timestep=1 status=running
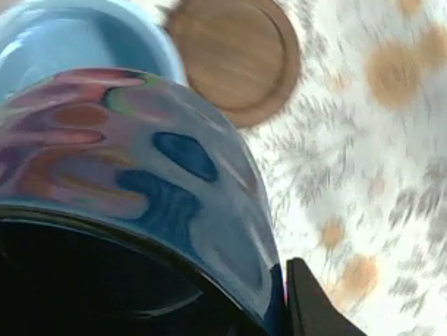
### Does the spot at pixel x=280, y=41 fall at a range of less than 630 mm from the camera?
yes

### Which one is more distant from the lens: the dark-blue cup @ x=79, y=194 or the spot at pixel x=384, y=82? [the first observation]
the spot at pixel x=384, y=82

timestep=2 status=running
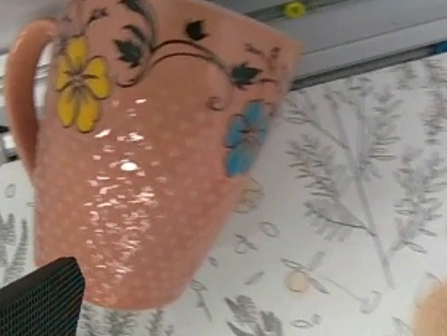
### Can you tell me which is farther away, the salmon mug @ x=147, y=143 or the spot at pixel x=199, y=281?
the spot at pixel x=199, y=281

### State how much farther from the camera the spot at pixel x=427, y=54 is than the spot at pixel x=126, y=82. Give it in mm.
87 mm

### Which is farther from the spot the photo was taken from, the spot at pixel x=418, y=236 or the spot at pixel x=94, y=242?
the spot at pixel x=418, y=236

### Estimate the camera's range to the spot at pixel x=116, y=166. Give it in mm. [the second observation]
194 mm

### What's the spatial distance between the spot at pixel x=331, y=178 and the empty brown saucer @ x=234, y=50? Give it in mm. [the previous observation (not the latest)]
107 mm

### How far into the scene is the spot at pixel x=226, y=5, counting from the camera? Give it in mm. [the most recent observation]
311 mm

